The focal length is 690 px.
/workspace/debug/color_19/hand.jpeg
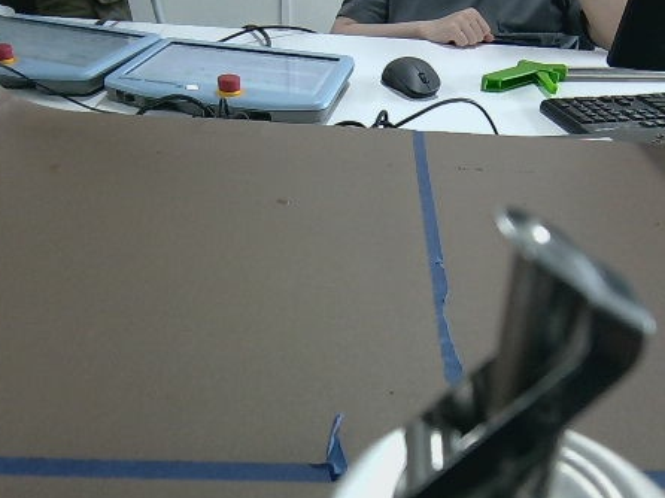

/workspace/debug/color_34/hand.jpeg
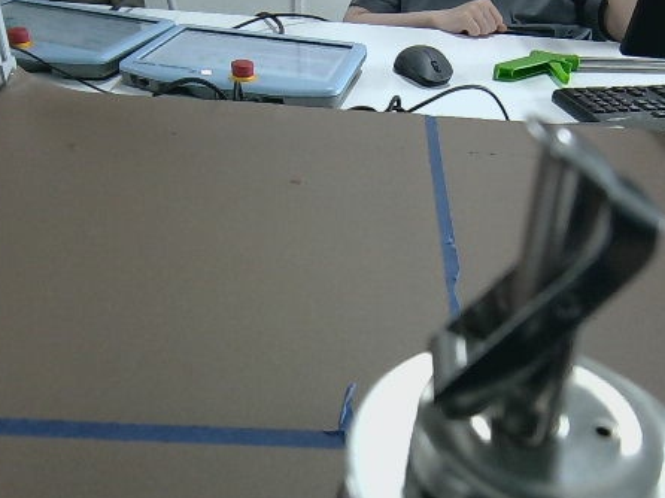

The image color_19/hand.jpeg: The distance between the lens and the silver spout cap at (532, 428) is 113 mm.
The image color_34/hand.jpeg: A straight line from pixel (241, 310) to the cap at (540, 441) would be 310 mm long.
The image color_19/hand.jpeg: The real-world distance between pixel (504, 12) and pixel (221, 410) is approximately 1201 mm.
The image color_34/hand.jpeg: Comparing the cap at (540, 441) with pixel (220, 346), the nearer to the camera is the cap at (540, 441).
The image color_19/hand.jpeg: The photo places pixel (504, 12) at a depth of 1337 mm.
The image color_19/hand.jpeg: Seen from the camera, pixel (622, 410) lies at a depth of 336 mm.
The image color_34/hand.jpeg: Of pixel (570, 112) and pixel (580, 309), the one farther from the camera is pixel (570, 112).
